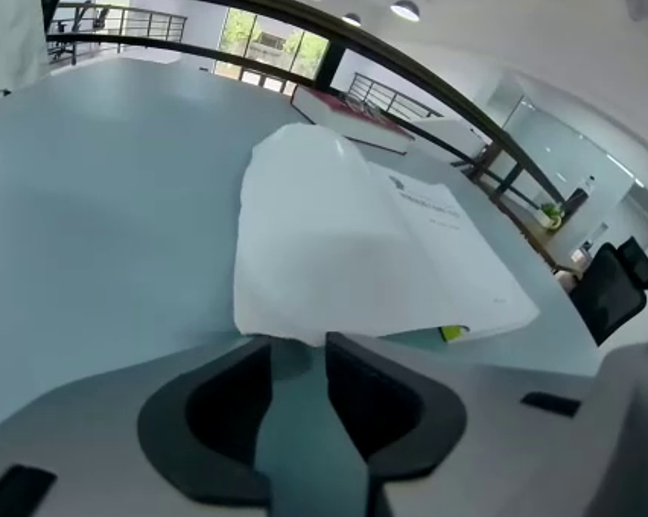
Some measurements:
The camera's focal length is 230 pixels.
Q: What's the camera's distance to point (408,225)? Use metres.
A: 0.24 metres
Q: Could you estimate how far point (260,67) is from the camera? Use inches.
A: 23 inches
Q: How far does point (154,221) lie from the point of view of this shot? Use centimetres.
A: 13 centimetres
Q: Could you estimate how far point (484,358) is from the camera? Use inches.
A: 7 inches
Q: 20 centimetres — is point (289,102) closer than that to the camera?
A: No
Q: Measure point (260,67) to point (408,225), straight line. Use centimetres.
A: 74 centimetres
